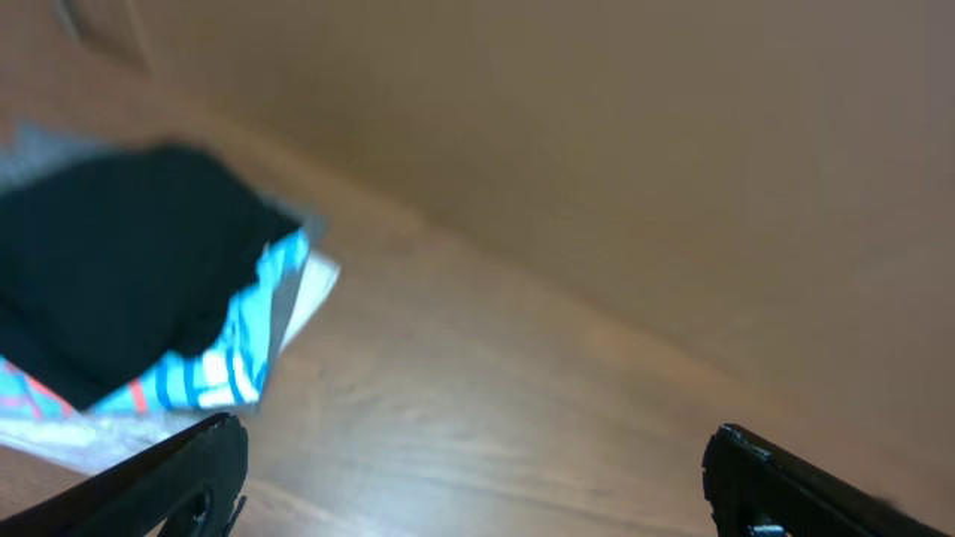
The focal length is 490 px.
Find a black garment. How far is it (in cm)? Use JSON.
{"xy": [138, 233], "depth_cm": 39.2}
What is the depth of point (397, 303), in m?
0.599
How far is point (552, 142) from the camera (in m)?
0.498
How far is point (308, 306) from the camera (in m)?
0.518
